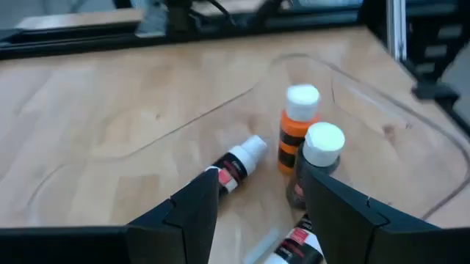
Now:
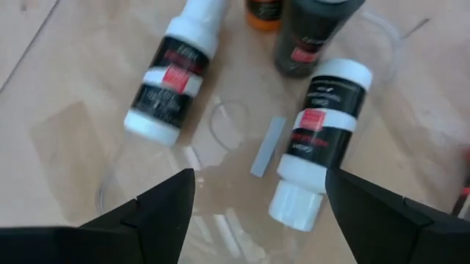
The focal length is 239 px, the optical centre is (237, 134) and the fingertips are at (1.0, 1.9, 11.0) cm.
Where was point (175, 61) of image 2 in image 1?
[227, 167]
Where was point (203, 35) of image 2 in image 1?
[249, 160]
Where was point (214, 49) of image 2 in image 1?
[252, 170]
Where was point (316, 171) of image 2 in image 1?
out of view
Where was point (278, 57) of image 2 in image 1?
[289, 190]
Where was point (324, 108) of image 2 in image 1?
[309, 231]
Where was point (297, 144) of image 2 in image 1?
[284, 248]
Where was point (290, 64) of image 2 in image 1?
[293, 196]
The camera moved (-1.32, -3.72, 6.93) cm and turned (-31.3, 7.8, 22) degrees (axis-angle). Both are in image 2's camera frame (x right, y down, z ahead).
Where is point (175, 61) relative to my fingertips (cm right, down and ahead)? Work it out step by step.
Match in image 1: (227, 167)
Lens distortion: small
Without the rotation = (227, 167) rotated by (31.3, -7.8, -22) degrees = (180, 42)
Shift in y = 42 - 61 = -19 px
Pixels from centre = 42 - 134 = -92 px
Depth = (focal length * move down - pixels from centre * move ahead) / shift = (239 * (-3.72) - (-92) * 6.93) / (-19) = (-889.08 - (-637.56)) / (-19) = -251.52 / (-19) = 13.2 cm
Right of the camera = (x - centre x) * depth / focal length = (175 - 237) * 13.2 / 239 = -3.4 cm
Down from the camera = (y - centre y) * depth / focal length = (61 - 134) * 13.2 / 239 = -4.0 cm
From the fingertips = (right, down, depth) - fingertips = (-3.4, -4.0, 13.2) - (1.0, 1.9, 11.0) = (-4.4, -5.9, 2.2) cm
Is that point where the fingertips would close? no
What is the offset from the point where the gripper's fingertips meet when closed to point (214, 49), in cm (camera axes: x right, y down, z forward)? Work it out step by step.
Match in image 1: (252, 170)
Lens distortion: small
Without the rotation = (252, 170) rotated by (31.3, -7.8, -22) degrees = (206, 35)
Shift in y = 35 - 49 = -14 px
Pixels from centre = 35 - 134 = -99 px
Depth = (focal length * move down - pixels from centre * move ahead) / shift = (239 * (-3.72) - (-99) * 6.93) / (-14) = (-889.08 - (-686.07)) / (-14) = -203.01 / (-14) = 14.5 cm
Right of the camera = (x - centre x) * depth / focal length = (214 - 237) * 14.5 / 239 = -1.4 cm
Down from the camera = (y - centre y) * depth / focal length = (49 - 134) * 14.5 / 239 = -5.2 cm
From the fingertips = (right, down, depth) - fingertips = (-1.4, -5.2, 14.5) - (1.0, 1.9, 11.0) = (-2.4, -7.1, 3.5) cm
Is that point where the fingertips would close? no
